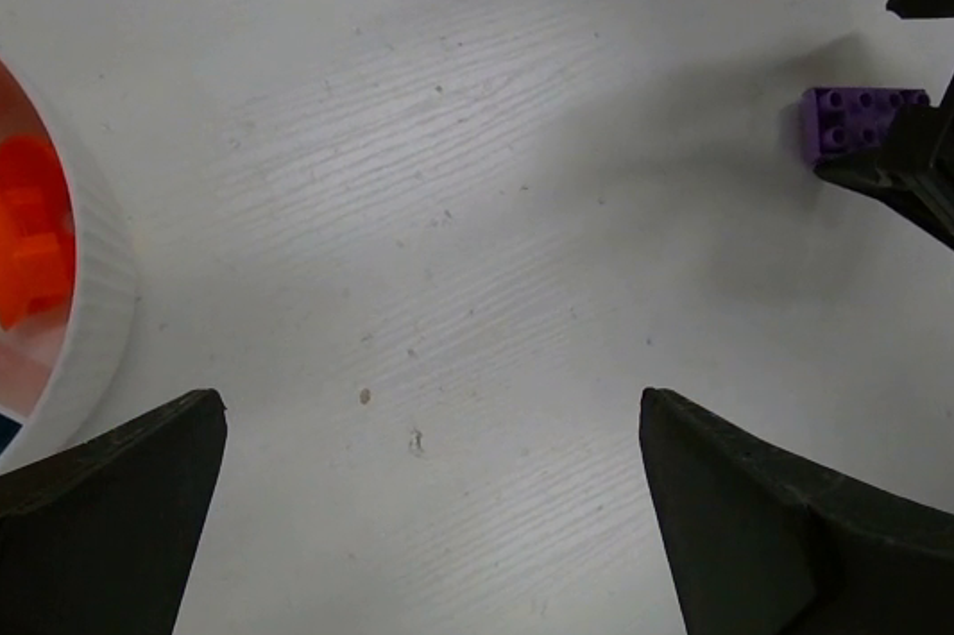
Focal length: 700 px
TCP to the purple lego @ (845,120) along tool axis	18 centimeters
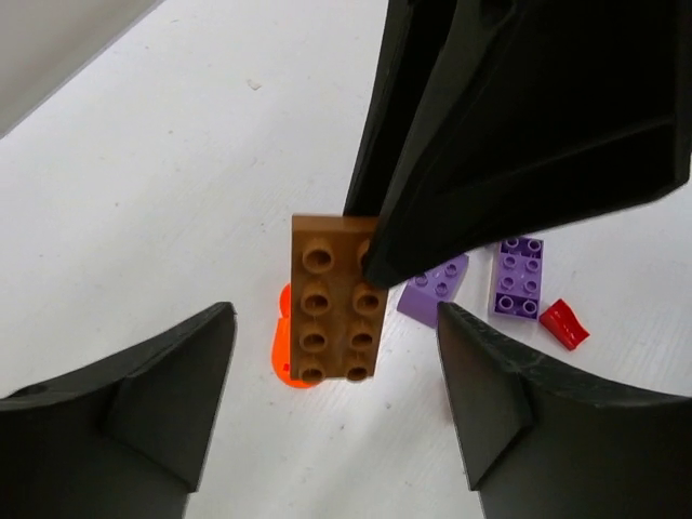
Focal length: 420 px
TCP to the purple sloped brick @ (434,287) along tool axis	10 centimeters
